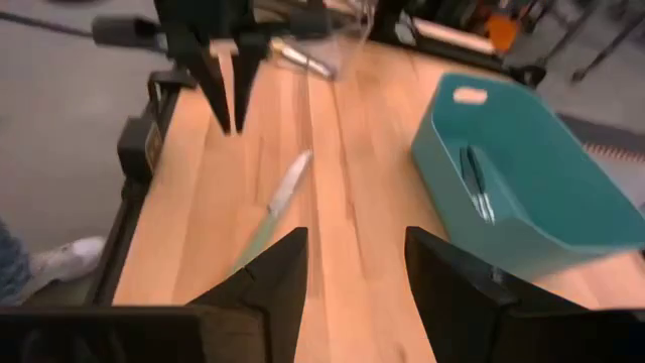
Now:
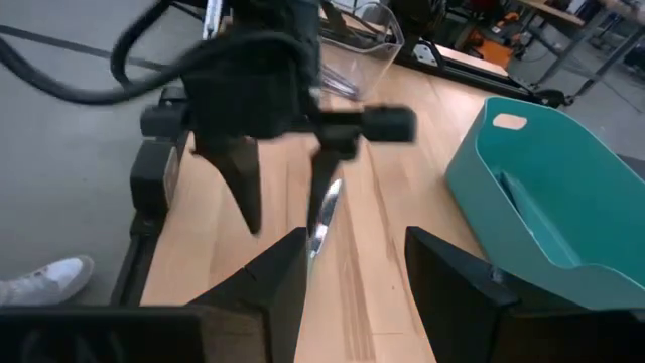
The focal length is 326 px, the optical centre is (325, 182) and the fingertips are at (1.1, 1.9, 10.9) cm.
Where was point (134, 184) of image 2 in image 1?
[121, 155]
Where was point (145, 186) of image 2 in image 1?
[131, 156]
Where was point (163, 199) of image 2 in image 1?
[147, 166]
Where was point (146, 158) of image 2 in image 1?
[130, 132]
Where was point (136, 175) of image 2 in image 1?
[122, 147]
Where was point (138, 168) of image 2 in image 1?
[123, 141]
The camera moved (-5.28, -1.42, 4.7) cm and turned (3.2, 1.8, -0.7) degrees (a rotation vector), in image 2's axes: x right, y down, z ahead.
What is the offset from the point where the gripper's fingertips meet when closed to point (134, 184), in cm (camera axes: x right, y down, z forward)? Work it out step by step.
Same point in image 1: (121, 155)
Lens distortion: small
Corrected for the turn = (121, 155) rotated by (-3.2, -1.8, 0.7) degrees = (107, 170)
Disparity in x = 107 - 134 = -27 px
Pixels from centre = 107 - 325 = -218 px
Depth = (focal length * move right - pixels from centre * move ahead) / disparity = (326 * (-5.28) - (-218) * 4.7) / (-27) = (-1721.28 - (-1024.6)) / (-27) = -696.68 / (-27) = 25.8 cm
Right of the camera = (x - centre x) * depth / focal length = (134 - 325) * 25.8 / 326 = -15.1 cm
Down from the camera = (y - centre y) * depth / focal length = (184 - 182) * 25.8 / 326 = 0.2 cm
Offset = (right, down, depth) - fingertips = (-15.1, 0.2, 25.8) - (1.1, 1.9, 10.9) = (-16.2, -1.7, 14.9) cm
Would the fingertips close on that exact spot? no
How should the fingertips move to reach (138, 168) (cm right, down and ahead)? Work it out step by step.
Same point in image 1: (123, 141)
Lens distortion: small
Corrected for the turn = (123, 141) rotated by (-3.2, -1.8, 0.7) degrees = (110, 156)
Disparity in x = 110 - 138 = -28 px
Pixels from centre = 110 - 325 = -215 px
Depth = (focal length * move right - pixels from centre * move ahead) / disparity = (326 * (-5.28) - (-215) * 4.7) / (-28) = (-1721.28 - (-1010.5)) / (-28) = -710.78 / (-28) = 25.4 cm
Right of the camera = (x - centre x) * depth / focal length = (138 - 325) * 25.4 / 326 = -14.6 cm
Down from the camera = (y - centre y) * depth / focal length = (168 - 182) * 25.4 / 326 = -1.1 cm
Offset = (right, down, depth) - fingertips = (-14.6, -1.1, 25.4) - (1.1, 1.9, 10.9) = (-15.7, -3.0, 14.5) cm
Would the fingertips close on that exact spot? no
